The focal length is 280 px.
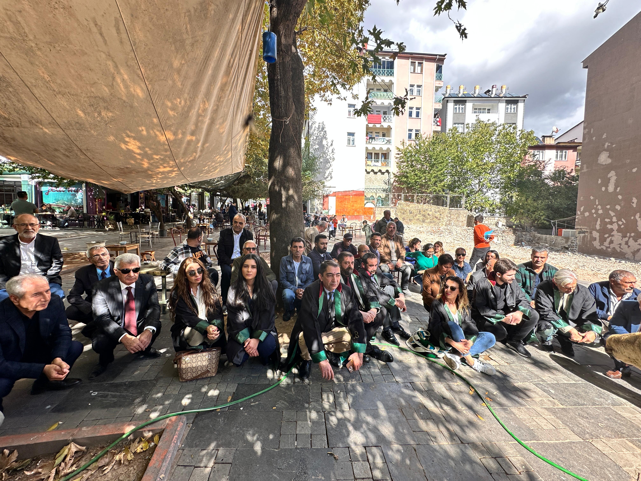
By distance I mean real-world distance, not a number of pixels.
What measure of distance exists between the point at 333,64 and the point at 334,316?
767 cm

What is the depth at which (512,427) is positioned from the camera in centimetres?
250

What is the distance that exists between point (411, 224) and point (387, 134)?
54.5 feet

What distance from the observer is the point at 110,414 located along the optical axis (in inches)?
99.8

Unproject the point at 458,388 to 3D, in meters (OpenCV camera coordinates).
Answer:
(1.51, 1.61, 3.07)

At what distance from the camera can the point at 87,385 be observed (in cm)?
300

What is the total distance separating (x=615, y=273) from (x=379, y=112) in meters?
33.9

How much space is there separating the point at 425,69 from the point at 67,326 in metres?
40.1

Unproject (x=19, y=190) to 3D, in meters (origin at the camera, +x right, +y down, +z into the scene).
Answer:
(-23.13, -3.85, 21.64)

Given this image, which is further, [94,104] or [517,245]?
[517,245]

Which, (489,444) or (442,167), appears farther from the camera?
(442,167)

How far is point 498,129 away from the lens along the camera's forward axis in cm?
2775

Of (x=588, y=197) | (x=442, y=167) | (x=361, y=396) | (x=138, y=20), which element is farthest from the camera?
(x=442, y=167)

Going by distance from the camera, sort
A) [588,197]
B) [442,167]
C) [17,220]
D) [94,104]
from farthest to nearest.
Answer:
[442,167], [588,197], [17,220], [94,104]

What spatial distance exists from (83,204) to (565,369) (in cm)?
2923

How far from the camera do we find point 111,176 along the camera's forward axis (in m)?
3.15

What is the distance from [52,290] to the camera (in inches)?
155

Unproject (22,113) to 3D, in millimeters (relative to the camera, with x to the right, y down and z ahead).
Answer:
(-2054, -874, 1943)

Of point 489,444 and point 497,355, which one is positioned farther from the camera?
point 497,355

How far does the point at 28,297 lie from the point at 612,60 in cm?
2044

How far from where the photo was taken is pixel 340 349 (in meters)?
3.41

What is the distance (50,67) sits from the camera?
66.5 inches

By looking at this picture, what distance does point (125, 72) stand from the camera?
6.04 feet
